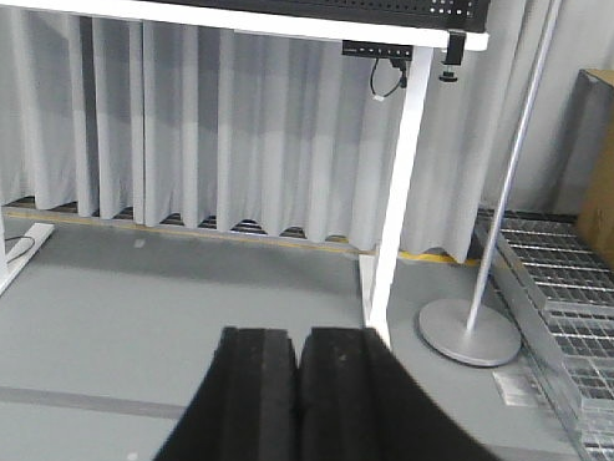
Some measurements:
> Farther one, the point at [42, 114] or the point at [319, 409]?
The point at [42, 114]
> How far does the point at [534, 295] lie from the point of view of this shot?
1.61 m
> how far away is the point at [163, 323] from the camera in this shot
1.65 m
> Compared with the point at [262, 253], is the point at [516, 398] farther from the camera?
No
